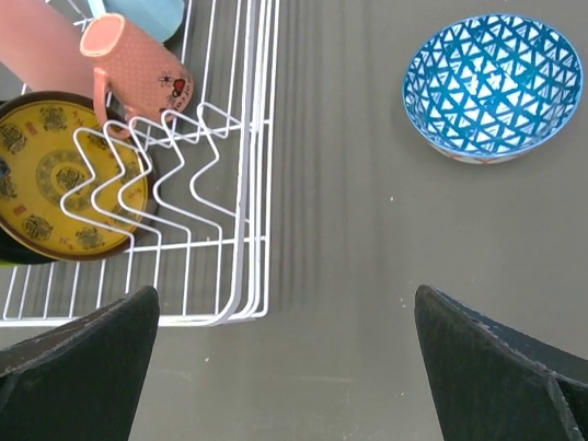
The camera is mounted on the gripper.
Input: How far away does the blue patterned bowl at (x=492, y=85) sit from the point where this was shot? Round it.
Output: About 35cm
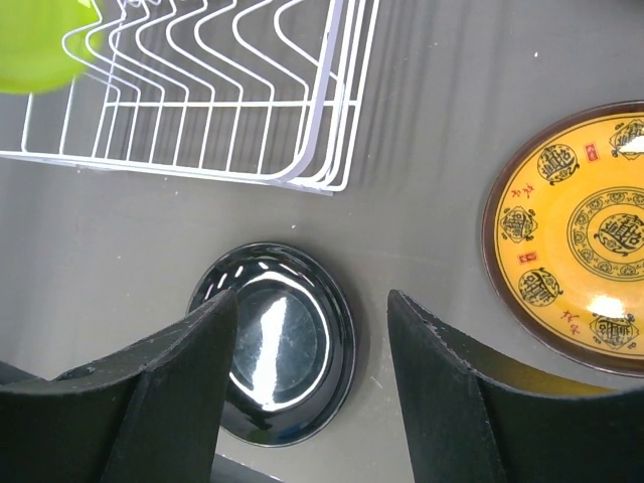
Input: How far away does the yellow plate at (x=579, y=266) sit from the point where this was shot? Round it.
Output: About 23cm
